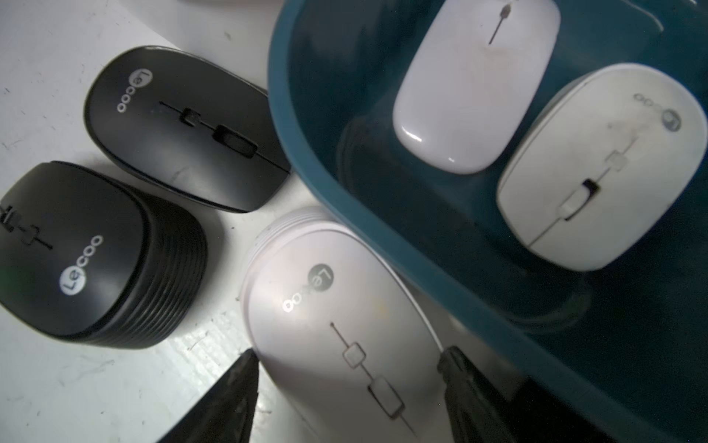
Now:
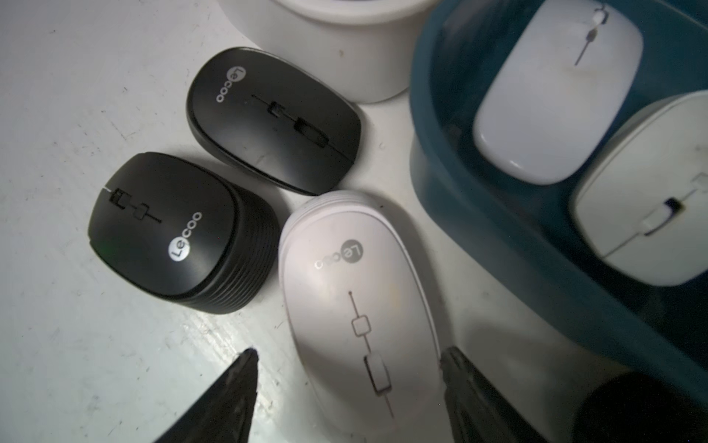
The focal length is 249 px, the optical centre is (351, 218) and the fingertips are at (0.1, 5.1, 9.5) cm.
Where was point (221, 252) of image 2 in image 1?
[125, 280]
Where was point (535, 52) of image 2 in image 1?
[450, 33]
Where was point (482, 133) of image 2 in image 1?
[403, 125]
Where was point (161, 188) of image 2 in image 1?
[54, 208]
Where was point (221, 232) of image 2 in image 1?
[127, 257]
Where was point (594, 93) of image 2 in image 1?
[509, 74]
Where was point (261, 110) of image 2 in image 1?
[172, 118]
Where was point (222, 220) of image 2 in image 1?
[128, 243]
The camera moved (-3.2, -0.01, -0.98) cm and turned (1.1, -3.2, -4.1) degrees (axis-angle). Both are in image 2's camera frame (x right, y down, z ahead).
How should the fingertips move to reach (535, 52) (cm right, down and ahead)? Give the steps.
Match in image 1: (450, 33)
Lens distortion: small
With the camera's turn undone = (450, 33) rotated by (-1.1, 3.2, 4.1) degrees = (478, 44)
Parallax in x = 478 - 535 = -57 px
Pixels from centre = 478 - 351 = 127 px
Depth = (focal length * move right - pixels from centre * move ahead) / parallax = (249 * (-3.2) - 127 * (-0.98)) / (-57) = (-796.8 - (-124.46)) / (-57) = -672.34 / (-57) = 11.8 cm
Right of the camera: about 8.8 cm
Down from the camera: about -7.4 cm
Offset = (right, down, depth) - fingertips = (8.8, -7.4, 11.8) - (0.1, 5.1, 9.5) = (8.7, -12.5, 2.3) cm
Between the fingers? no
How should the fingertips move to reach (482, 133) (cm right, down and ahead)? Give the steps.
Match in image 1: (403, 125)
Lens distortion: small
With the camera's turn undone = (403, 125) rotated by (-1.1, 3.2, 4.1) degrees = (424, 134)
Parallax in x = 424 - 482 = -58 px
Pixels from centre = 424 - 351 = 73 px
Depth = (focal length * move right - pixels from centre * move ahead) / parallax = (249 * (-3.2) - 73 * (-0.98)) / (-58) = (-796.8 - (-71.54)) / (-58) = -725.26 / (-58) = 12.5 cm
Right of the camera: about 6.6 cm
Down from the camera: about -4.0 cm
Offset = (right, down, depth) - fingertips = (6.6, -4.0, 12.5) - (0.1, 5.1, 9.5) = (6.5, -9.1, 3.0) cm
Between the fingers? no
